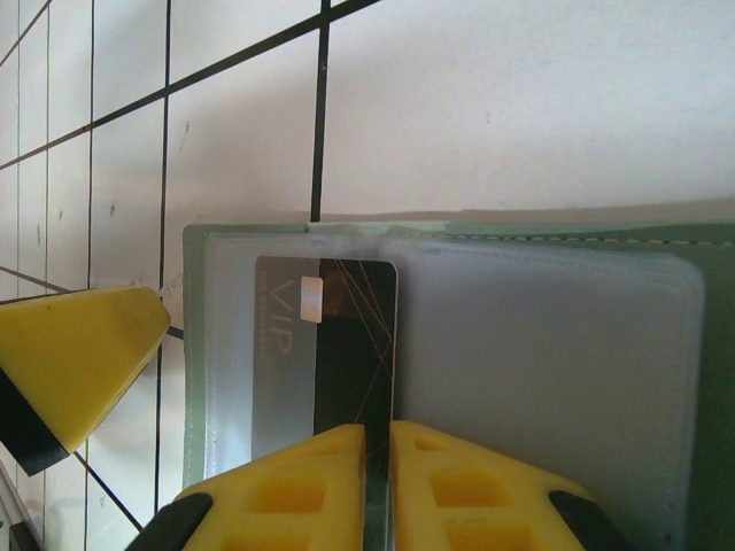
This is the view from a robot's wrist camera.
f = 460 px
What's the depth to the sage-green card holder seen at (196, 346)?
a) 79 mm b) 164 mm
b)
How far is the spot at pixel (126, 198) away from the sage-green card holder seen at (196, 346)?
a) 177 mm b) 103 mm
b)
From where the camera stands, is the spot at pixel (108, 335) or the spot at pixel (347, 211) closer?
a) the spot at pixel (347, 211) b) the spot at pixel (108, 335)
a)
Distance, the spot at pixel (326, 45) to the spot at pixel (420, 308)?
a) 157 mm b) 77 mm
b)
